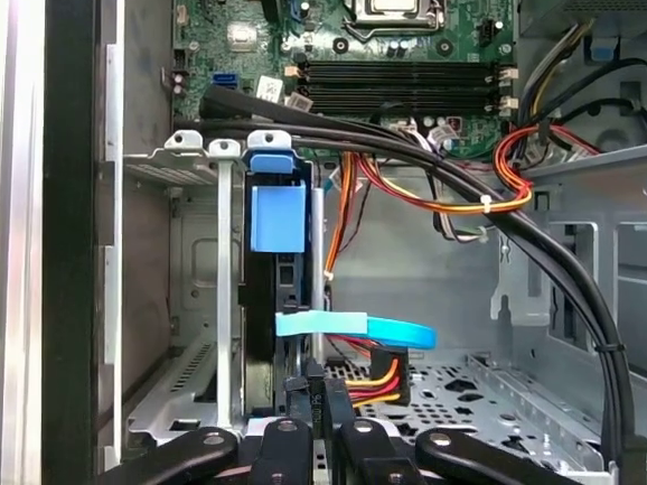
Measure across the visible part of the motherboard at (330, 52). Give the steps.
Real span ≈ 24.0 cm
Edges: (175, 52), (513, 52)
Apparent span = 513 − 175 = 338 px
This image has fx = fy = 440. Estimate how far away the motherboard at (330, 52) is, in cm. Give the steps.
Depth = focal length × real span / apparent span = 440 × 24.0 / 338 = 31.2 cm
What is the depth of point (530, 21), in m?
0.31
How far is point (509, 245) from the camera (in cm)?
27.2
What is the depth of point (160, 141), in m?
0.29
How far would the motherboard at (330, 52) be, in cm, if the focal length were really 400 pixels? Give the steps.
Depth = focal length × real span / apparent span = 400 × 24.0 / 338 = 28.4 cm
